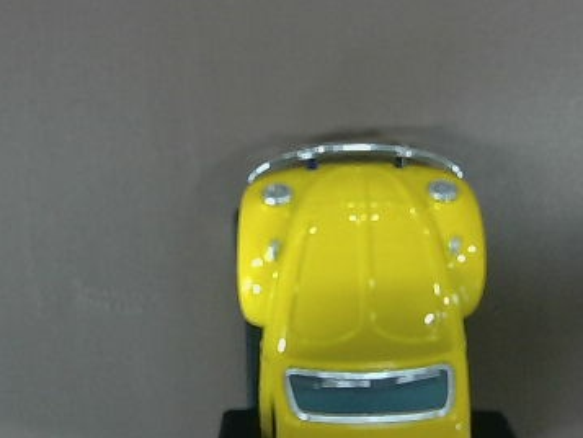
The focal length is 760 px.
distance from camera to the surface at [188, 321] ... 16.7 cm
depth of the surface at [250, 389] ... 16.8 cm
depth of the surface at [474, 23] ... 15.7 cm
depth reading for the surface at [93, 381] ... 16.9 cm
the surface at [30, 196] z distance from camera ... 16.1 cm
